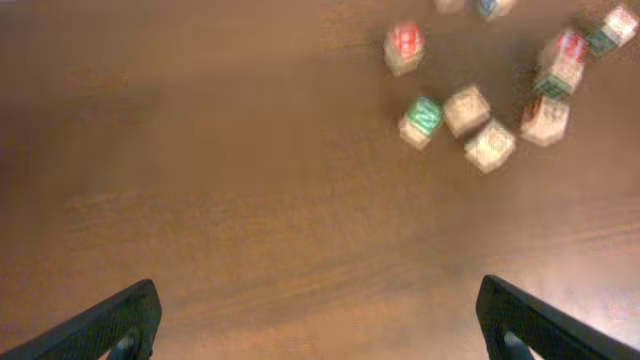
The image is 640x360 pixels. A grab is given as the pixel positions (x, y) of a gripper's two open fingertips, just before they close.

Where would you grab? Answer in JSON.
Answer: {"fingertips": [[399, 110], [436, 140]]}

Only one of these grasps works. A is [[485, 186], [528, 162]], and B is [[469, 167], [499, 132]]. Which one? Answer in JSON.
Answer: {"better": "B", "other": "misses"}

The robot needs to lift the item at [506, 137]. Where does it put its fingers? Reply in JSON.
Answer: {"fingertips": [[454, 164], [516, 140]]}

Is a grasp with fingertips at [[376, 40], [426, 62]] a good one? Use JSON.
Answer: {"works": true}

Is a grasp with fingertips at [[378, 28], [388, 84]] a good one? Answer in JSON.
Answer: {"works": false, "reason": "slips"}

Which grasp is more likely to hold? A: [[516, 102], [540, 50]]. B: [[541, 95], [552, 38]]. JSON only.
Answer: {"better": "B", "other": "finger_hits_object"}

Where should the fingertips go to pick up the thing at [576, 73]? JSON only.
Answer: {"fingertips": [[538, 96], [549, 35]]}

